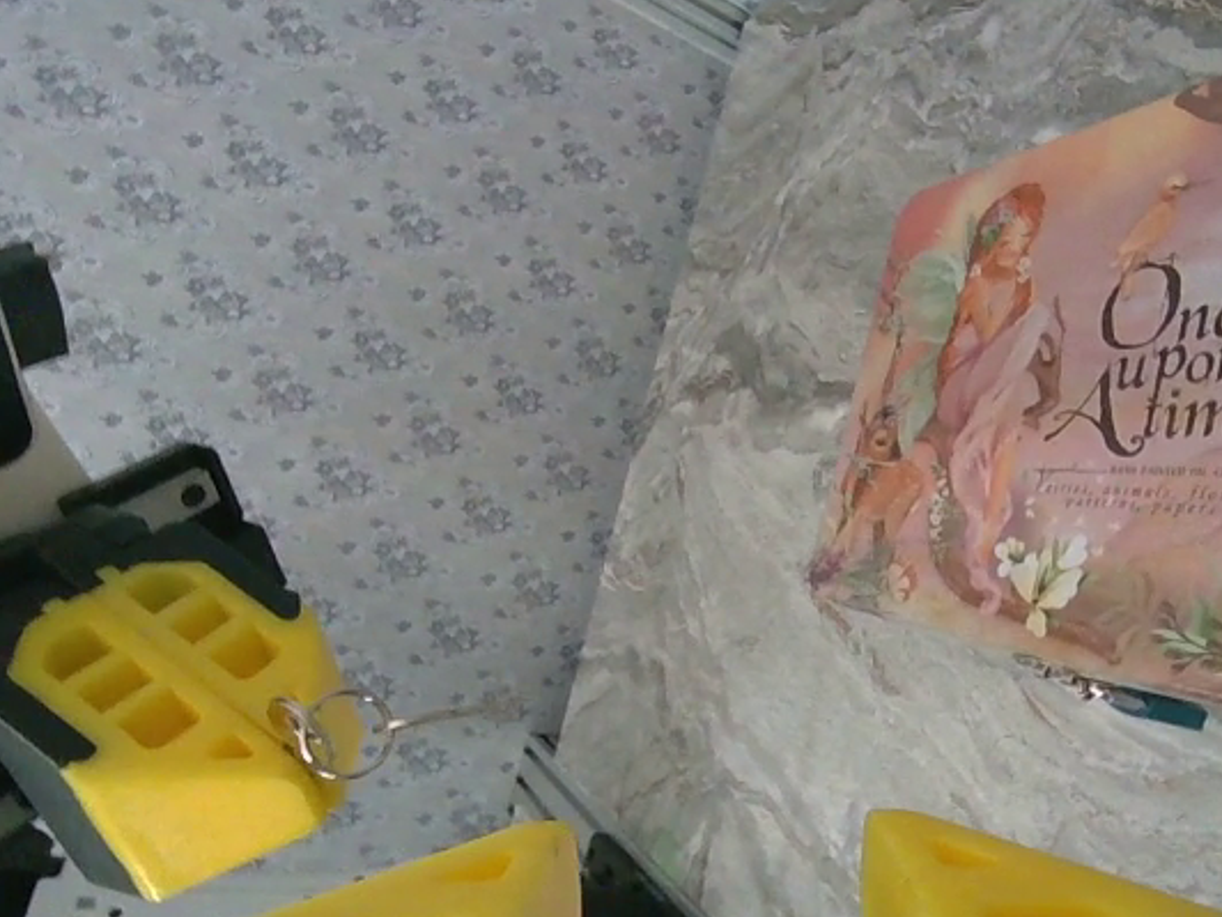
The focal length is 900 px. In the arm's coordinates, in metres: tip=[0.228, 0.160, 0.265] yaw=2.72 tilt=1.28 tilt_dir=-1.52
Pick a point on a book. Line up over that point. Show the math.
Book: pixel (1168, 426)
Where the gripper would land: right of the image
Gap right in the image ≈ -0.017 m
Gap up in the image ≈ 0.135 m
Image right, in the arm's axes = (cos(yaw), sin(yaw)) = (cos(2.72), sin(2.72)) = (-0.912, 0.409)
Image up, in the arm's axes = (-sin(yaw), cos(yaw)) = (-0.409, -0.912)
Move = gap right × image right + gap up × image up = -0.017 × (-0.912, 0.409) + 0.135 × (-0.409, -0.912) = (-0.040, -0.130) m
New position = tip + move = (0.228, 0.160) + (-0.040, -0.130) = (0.188, 0.030) m
Length of the move = √((-0.040)² + (-0.130)²) = 0.136 m
Lined up already (within 0.02 m)? 0.136 ≥ 0.02, so no
